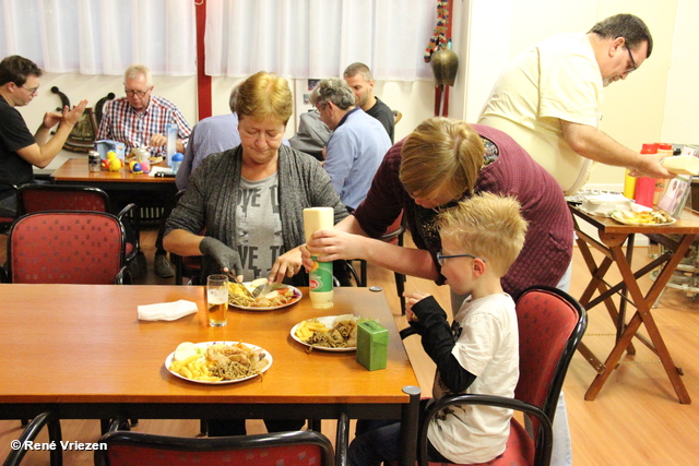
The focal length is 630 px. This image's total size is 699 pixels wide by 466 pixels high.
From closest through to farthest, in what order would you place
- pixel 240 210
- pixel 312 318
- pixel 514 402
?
pixel 514 402
pixel 312 318
pixel 240 210

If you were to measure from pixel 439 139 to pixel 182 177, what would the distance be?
8.56ft

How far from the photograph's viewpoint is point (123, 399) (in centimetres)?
135

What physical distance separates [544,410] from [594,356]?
1832mm

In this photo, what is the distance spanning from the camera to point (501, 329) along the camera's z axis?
1.52 m

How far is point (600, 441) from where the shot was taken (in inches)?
104

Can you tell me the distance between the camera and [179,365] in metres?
1.46

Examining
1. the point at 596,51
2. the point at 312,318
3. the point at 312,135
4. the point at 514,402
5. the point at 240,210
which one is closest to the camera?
the point at 514,402

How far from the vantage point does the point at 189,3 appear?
5.85 m

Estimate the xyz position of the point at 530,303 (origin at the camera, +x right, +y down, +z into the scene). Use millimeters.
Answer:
(517, 203, 1810)

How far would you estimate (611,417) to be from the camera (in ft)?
9.37

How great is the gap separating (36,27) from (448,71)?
12.4 ft

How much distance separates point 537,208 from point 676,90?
13.8ft

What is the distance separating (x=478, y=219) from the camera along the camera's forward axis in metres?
1.54

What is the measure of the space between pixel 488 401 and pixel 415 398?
8.3 inches

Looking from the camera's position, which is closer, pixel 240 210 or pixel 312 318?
pixel 312 318

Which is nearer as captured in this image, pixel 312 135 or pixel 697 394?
pixel 697 394

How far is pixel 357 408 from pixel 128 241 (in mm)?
2782

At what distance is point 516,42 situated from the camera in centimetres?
540

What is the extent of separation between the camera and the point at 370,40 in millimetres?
6023

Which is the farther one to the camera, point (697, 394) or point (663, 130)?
point (663, 130)

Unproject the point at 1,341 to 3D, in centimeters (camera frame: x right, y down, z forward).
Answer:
(-89, 28, 161)

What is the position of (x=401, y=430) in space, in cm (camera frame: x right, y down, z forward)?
(12, 45, 144)
